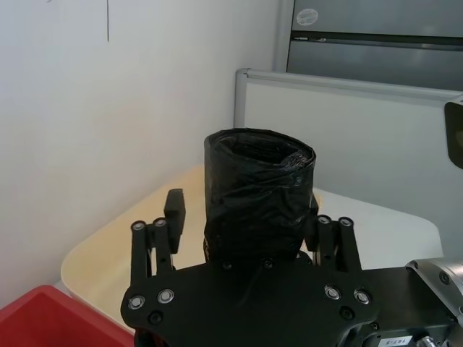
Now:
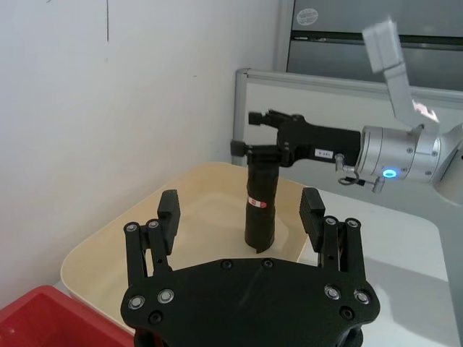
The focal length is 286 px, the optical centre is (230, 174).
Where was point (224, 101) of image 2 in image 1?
[224, 101]
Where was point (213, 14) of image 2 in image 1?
[213, 14]
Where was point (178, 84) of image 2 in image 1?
[178, 84]
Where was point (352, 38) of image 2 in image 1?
[352, 38]
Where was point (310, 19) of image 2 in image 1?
[310, 20]
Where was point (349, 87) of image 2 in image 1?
[349, 87]
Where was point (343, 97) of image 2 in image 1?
[344, 98]
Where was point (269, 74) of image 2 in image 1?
[269, 74]
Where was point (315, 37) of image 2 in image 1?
[315, 37]
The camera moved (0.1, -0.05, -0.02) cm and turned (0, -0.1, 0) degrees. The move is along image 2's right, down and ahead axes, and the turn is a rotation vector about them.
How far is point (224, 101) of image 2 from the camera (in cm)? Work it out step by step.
Same point in image 1: (224, 101)
Lens distortion: small
Without the rotation = (224, 101) rotated by (0, 0.1, 0) degrees = (224, 101)
Parallax in x = 224 - 224 = 0 px, too small to triangulate
Depth by eye ~ 74.3 cm
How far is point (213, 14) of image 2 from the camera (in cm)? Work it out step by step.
Same point in image 1: (213, 14)
Lens distortion: small
Without the rotation = (213, 14) rotated by (0, 0.1, 0) degrees = (214, 14)
Parallax in x = 214 - 213 = 1 px, too small to triangulate
Depth by eye ~ 59.1 cm
